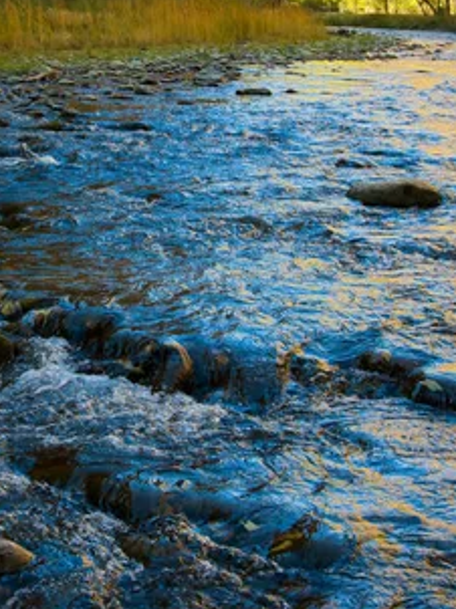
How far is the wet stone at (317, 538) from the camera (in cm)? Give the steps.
Endpoints: (273, 536), (356, 550)
Real size ≈ 19.5 cm
Size in the image = √((356 − 273)² + (550 − 536)²) = 84 px
Focal length ≈ 920 px
Depth = focal length × real size / size in the image = 920 × 19.5 / 84 = 213.6 cm
